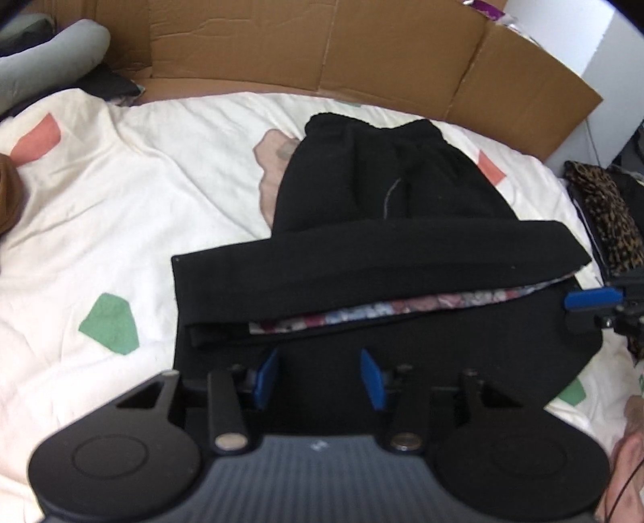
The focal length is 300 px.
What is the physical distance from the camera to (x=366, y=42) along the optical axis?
316mm

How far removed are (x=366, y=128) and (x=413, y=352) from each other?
199mm

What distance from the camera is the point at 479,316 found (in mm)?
175

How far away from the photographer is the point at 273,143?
0.891ft

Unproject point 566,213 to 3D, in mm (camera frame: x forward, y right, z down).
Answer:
(338, 390, -109)

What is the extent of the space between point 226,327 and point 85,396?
112 mm

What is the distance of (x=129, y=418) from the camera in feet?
0.195

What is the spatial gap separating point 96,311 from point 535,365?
316 mm

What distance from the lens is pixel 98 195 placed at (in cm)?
20.3

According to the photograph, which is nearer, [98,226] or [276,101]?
[98,226]

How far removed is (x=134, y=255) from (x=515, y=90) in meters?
0.529

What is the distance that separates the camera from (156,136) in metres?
0.249

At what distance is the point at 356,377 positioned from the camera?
158 millimetres

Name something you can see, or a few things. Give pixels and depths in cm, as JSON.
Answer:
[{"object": "cream quilt", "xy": [121, 225], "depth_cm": 19.6}, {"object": "black garment", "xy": [387, 250], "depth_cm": 17.0}, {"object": "cardboard sheet", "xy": [322, 48], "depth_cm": 33.4}]

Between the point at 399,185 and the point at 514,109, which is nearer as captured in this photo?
the point at 399,185

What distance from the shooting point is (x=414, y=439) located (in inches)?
2.33

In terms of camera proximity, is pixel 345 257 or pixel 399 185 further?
pixel 399 185

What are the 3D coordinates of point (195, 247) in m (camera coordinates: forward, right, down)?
(0.203, -0.092, -0.026)
